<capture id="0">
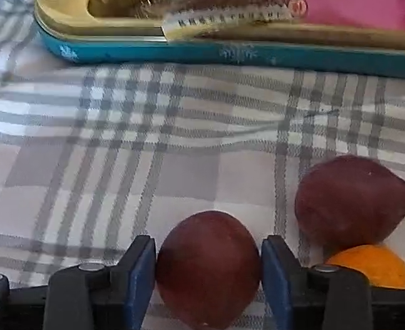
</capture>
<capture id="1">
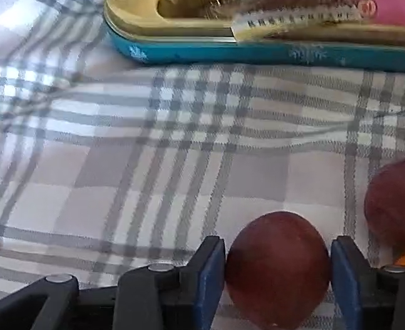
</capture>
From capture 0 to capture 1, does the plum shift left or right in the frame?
Right
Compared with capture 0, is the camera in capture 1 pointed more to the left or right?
Left
